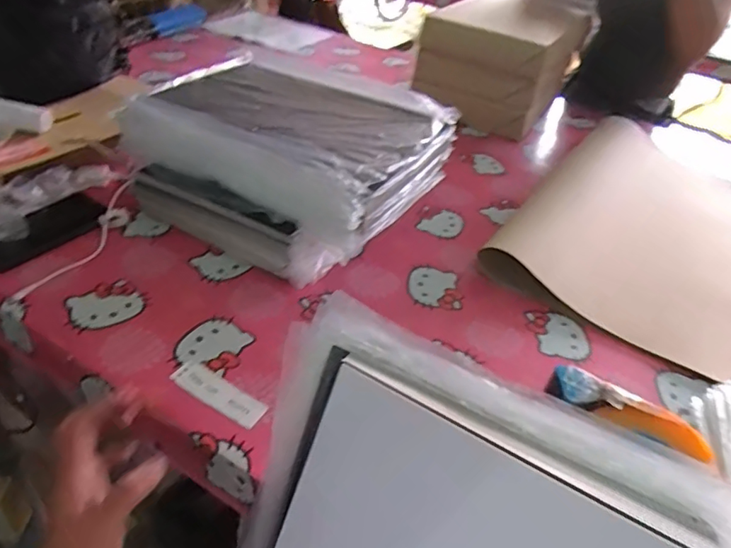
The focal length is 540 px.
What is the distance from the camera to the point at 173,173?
73.1cm

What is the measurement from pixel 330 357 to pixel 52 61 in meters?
0.71

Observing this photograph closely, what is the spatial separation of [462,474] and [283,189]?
42.7 cm

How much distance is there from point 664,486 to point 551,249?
0.42m

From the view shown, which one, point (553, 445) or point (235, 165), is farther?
point (235, 165)

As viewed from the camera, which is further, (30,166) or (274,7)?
(274,7)

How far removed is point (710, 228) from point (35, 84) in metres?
1.04

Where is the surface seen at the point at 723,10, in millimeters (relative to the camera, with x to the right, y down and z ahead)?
(642, -474, 968)

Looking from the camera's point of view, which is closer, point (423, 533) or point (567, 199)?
point (423, 533)

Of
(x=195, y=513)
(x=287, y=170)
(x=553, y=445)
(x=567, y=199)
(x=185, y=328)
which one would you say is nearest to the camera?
(x=553, y=445)

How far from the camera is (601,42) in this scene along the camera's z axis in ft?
4.47

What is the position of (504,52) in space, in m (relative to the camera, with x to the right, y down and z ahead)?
(0.256, -0.409, 0.991)

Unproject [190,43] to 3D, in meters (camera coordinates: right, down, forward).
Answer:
(-0.449, -0.589, 1.359)

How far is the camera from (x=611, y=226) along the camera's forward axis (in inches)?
29.96

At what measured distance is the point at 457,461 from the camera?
1.314 ft

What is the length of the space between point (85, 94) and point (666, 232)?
3.028 ft

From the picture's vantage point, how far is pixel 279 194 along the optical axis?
27.26 inches

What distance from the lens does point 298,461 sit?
0.40 m

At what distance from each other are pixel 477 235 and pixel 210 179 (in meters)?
0.40

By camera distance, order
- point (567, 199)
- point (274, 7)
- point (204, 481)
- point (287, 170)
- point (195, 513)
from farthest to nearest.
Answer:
1. point (274, 7)
2. point (195, 513)
3. point (567, 199)
4. point (287, 170)
5. point (204, 481)

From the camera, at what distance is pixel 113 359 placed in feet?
1.85

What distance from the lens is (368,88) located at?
0.84 m

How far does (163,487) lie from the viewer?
0.98 meters
